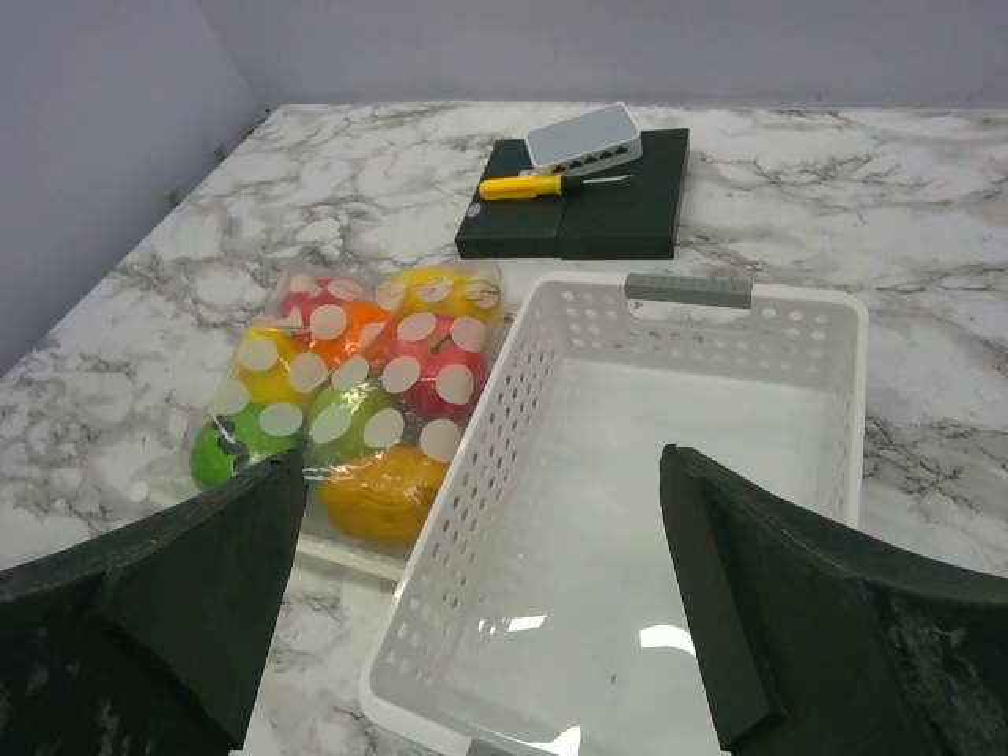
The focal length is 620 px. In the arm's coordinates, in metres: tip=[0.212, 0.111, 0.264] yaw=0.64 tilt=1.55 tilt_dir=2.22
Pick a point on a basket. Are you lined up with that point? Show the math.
Basket: pixel (537, 633)
Where the gripper would land if lowered vertically: (612, 696)
Offset right in the picture ≈ -0.041 m
Offset up in the picture ≈ 0.038 m
Picture right, in the arm's axes = (cos(yaw), sin(yaw)) = (cos(0.64), sin(0.64)) = (0.802, 0.597)
Picture up, in the arm's axes = (-sin(yaw), cos(yaw)) = (-0.597, 0.802)
Move = offset right × picture right + offset up × picture up = -0.041 × (0.802, 0.597) + 0.038 × (-0.597, 0.802) = (-0.056, 0.006) m
Goal = tip + move = (0.212, 0.111) + (-0.056, 0.006) = (0.156, 0.117) m
Distance to move = √((-0.056)² + 0.006²) = 0.056 m
Lined up (within 0.02 m)? 0.056 ≥ 0.02, so no
